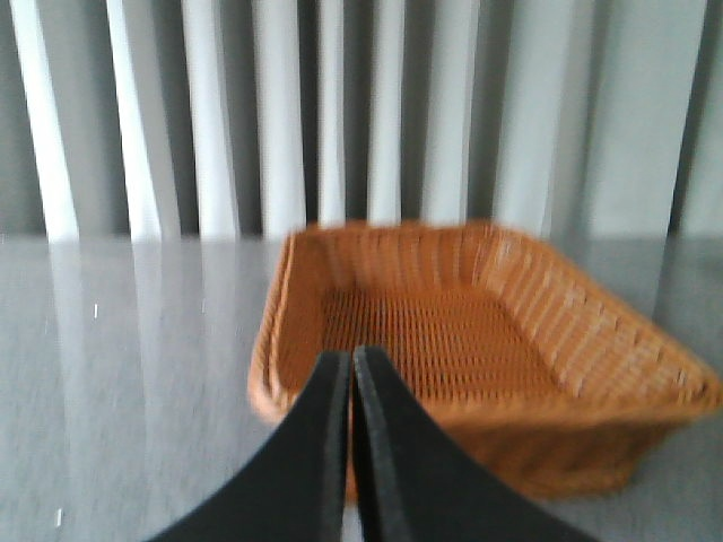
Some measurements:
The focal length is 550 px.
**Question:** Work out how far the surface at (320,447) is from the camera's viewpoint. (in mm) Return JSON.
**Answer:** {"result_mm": 76}

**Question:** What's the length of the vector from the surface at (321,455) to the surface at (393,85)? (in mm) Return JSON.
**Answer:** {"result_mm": 703}

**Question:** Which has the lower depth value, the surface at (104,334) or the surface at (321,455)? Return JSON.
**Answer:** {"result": "surface at (321,455)"}

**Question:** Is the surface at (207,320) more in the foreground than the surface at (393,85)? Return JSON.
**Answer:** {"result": true}

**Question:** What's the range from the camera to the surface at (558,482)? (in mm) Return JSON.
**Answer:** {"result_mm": 298}

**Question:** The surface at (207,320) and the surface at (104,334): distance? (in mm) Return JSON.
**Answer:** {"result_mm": 86}

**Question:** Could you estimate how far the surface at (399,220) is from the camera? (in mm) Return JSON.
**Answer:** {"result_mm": 802}

